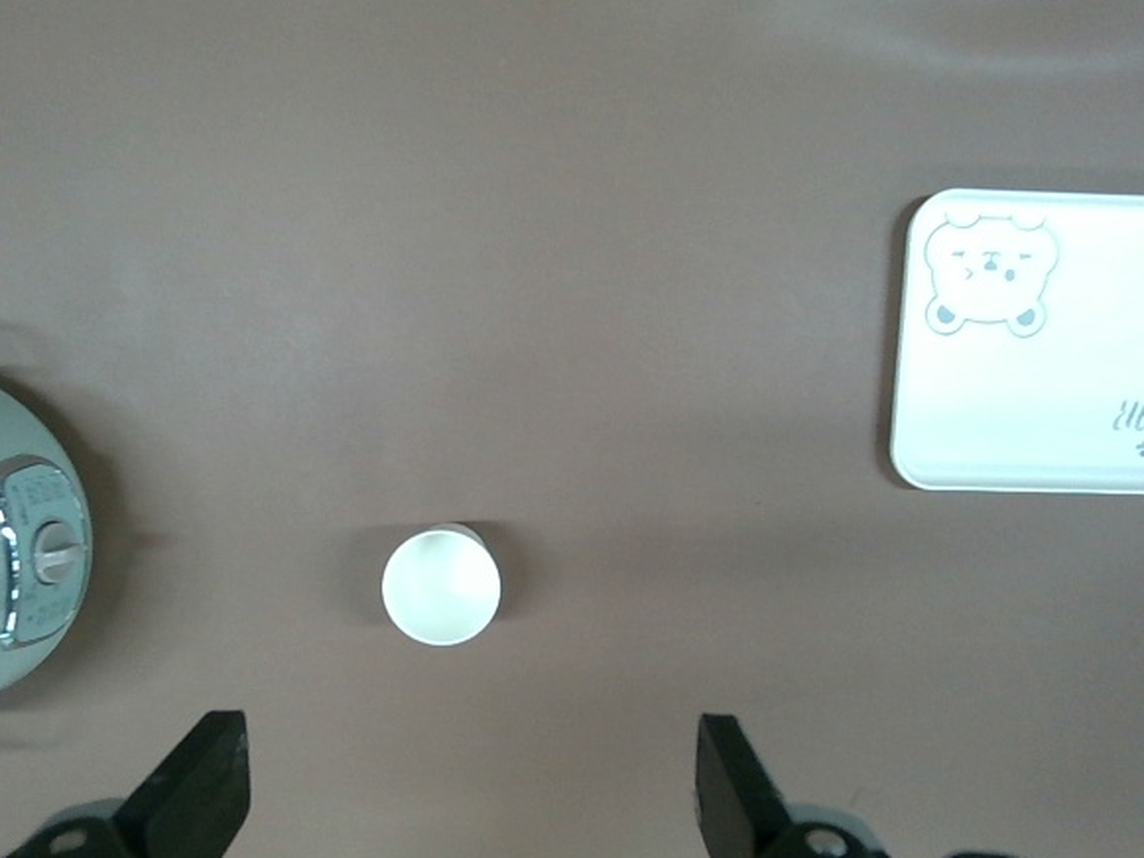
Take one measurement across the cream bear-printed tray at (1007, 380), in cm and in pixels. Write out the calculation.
True size ≈ 22.4 cm
Opposite edges: (1015, 491), (1022, 190)
Apparent size = √((1022 − 1015)² + (491 − 190)²) = 301 px
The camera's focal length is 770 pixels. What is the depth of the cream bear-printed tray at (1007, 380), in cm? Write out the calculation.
Depth = focal length × true size ÷ apparent size = 770 × 22.4 ÷ 301 = 57.3 cm
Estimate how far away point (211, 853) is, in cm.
13.4
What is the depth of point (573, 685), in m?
0.595
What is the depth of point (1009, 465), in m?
0.579
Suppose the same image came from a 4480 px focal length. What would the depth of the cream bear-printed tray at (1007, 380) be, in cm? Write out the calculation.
Depth = focal length × true size ÷ apparent size = 4480 × 22.4 ÷ 301 = 333.4 cm
